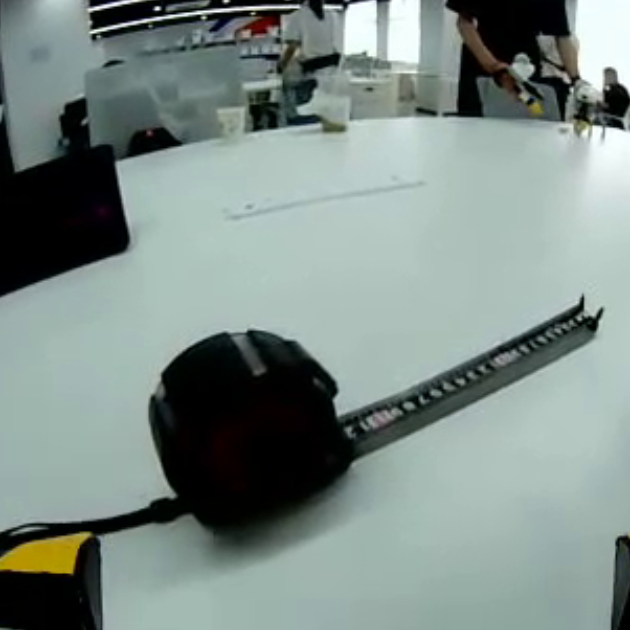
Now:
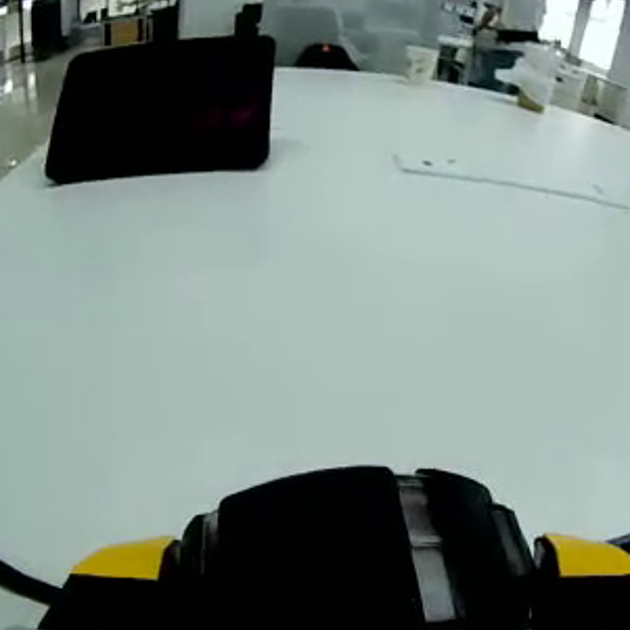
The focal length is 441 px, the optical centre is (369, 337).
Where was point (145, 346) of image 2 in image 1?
[90, 381]
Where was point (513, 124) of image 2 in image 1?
[322, 148]
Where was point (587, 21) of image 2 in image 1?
[387, 24]
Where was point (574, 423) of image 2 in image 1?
[383, 334]
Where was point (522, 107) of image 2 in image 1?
[327, 132]
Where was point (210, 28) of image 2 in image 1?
[41, 138]
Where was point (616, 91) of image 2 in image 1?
[429, 80]
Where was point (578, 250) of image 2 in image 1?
[377, 229]
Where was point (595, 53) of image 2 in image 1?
[401, 51]
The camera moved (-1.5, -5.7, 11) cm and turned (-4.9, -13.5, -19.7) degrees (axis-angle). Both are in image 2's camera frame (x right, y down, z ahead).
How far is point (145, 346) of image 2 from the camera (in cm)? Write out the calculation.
In image 1: (90, 381)
Lens distortion: too large to triangulate
Estimated depth ~ 20.9 cm
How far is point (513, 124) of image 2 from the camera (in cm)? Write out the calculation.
In image 1: (322, 148)
Lens distortion: too large to triangulate
Estimated depth ~ 66.7 cm
